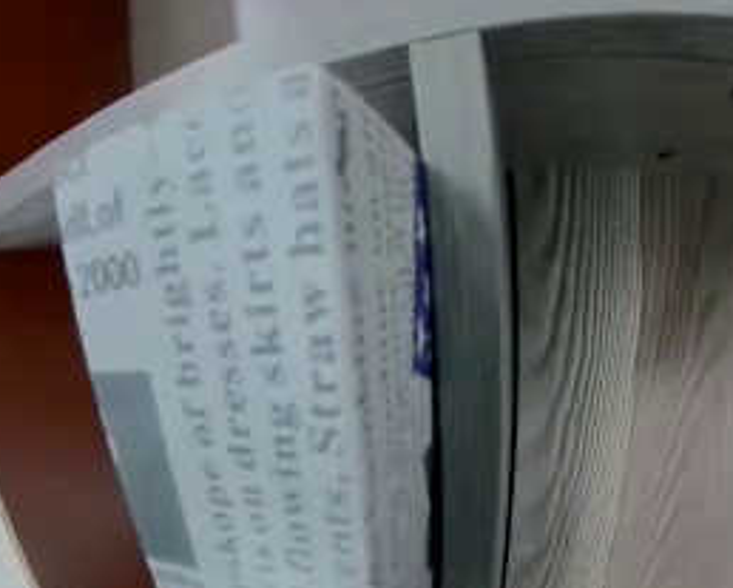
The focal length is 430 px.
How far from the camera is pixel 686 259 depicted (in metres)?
0.17

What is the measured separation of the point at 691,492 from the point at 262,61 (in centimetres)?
23.8

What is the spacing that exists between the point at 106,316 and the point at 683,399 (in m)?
0.22

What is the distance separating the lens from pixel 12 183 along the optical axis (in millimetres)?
114

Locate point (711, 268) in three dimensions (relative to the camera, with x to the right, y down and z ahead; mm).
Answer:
(148, -19, 165)

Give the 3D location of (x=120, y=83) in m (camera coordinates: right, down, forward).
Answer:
(-0.151, -0.143, 0.251)

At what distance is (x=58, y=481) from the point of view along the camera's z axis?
0.18 metres

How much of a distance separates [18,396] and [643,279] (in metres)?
0.29

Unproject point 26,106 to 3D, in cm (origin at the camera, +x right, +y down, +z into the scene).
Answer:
(-17.3, -11.1, 19.0)

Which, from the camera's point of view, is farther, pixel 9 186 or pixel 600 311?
pixel 600 311

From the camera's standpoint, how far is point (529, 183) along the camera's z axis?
17.9 centimetres

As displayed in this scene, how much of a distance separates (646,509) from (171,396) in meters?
0.23

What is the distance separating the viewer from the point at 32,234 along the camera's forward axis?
0.16 metres

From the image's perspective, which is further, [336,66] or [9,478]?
[9,478]

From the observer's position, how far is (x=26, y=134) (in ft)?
0.62

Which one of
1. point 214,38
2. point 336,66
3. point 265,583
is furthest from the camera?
point 214,38

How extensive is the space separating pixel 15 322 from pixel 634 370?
29.3cm

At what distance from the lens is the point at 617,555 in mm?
177

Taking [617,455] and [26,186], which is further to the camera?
[617,455]

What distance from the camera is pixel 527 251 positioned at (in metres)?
0.18

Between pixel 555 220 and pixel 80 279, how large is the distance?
0.17 meters

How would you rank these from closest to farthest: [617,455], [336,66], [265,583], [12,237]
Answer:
[265,583]
[336,66]
[12,237]
[617,455]

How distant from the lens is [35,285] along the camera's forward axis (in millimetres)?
187
